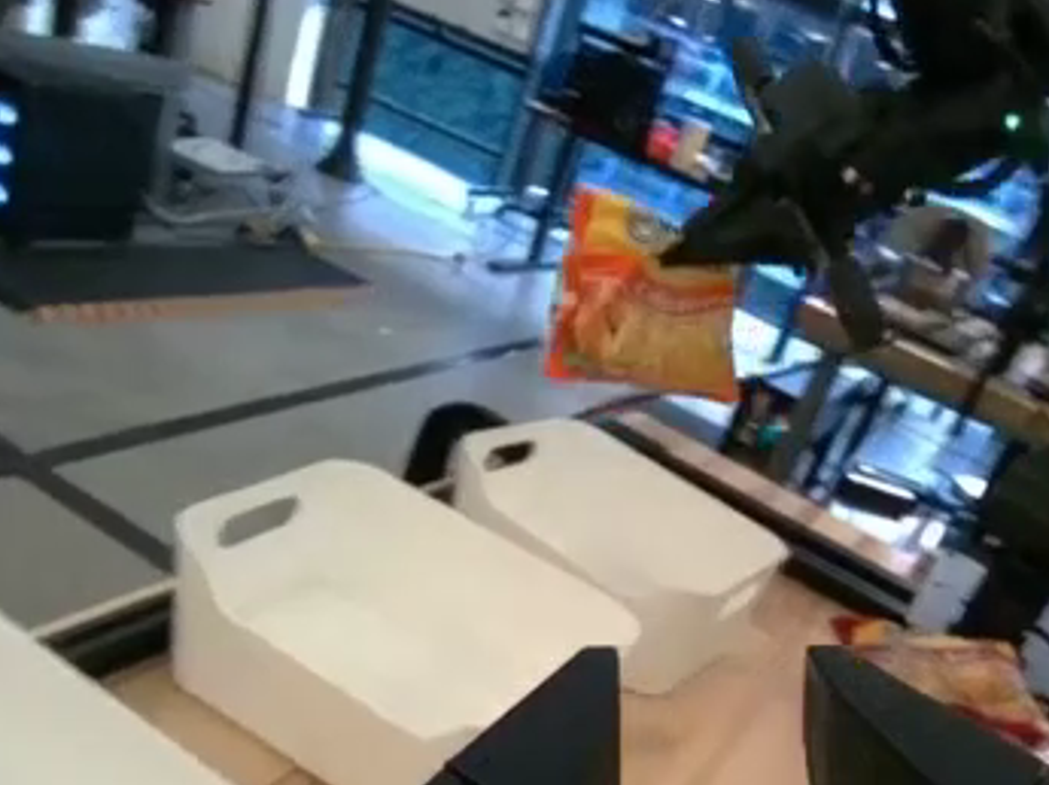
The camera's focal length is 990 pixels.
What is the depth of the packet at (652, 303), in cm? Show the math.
Physical size ≈ 9.0 cm
Opposite edges: (641, 384), (663, 225)
Apparent size = sqrt((663 - 641)^2 + (384 - 225)^2) = 161 px
Distance = focal length * physical size / apparent size = 990 * 9.0 / 161 = 55.3 cm
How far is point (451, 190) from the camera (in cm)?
456.8
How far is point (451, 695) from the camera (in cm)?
51.8
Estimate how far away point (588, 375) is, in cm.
55.1
